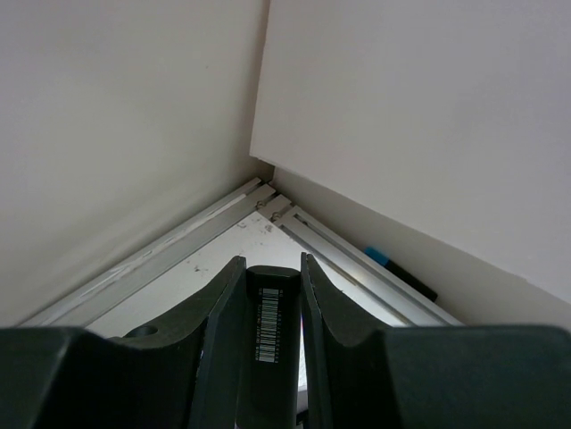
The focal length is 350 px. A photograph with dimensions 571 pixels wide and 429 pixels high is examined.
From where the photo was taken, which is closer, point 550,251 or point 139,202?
point 550,251

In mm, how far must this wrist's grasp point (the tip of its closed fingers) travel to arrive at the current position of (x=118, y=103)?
216

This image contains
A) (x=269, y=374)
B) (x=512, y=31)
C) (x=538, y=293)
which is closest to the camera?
(x=269, y=374)

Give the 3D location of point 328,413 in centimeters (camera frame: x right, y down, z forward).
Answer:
(0.8, 3.6, 6.4)

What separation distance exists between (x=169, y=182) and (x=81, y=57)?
0.525 feet

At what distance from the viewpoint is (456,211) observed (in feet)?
1.077

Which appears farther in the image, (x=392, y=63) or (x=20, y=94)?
(x=392, y=63)

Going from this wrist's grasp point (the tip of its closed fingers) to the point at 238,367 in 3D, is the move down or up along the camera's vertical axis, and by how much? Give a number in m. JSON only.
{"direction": "down", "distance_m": 0.028}

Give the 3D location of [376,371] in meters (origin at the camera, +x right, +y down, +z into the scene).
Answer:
(0.009, 0.016, 0.036)

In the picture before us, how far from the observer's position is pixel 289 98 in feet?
1.237

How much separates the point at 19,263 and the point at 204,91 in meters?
0.224

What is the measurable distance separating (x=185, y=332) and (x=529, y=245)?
327 mm

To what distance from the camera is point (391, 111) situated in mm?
322

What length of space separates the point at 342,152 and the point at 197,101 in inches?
6.09

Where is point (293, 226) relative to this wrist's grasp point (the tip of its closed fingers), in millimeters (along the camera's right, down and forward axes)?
(14, -7, 325)

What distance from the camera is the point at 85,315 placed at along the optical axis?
1.123 ft

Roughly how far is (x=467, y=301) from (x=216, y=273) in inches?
11.28

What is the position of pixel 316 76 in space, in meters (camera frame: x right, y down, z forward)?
(0.029, -0.140, 0.349)

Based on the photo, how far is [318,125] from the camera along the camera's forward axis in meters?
0.372

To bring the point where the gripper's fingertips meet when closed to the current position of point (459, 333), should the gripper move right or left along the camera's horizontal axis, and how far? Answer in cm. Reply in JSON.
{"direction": "right", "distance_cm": 2.1}

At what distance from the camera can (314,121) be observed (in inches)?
14.65

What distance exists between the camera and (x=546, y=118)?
25.7 centimetres

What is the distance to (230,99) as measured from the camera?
1.246 ft

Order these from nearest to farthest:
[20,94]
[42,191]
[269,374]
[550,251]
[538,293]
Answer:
[269,374] → [20,94] → [42,191] → [550,251] → [538,293]

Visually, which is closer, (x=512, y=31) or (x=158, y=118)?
(x=512, y=31)

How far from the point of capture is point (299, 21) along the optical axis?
0.335 metres

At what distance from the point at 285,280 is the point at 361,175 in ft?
0.845
